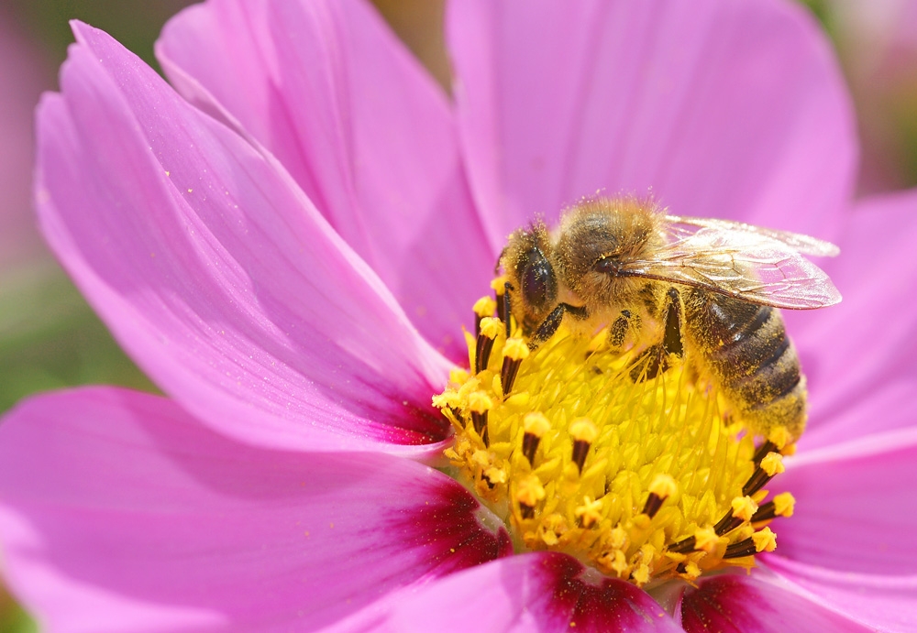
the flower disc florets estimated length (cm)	1.3
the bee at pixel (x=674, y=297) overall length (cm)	1.3
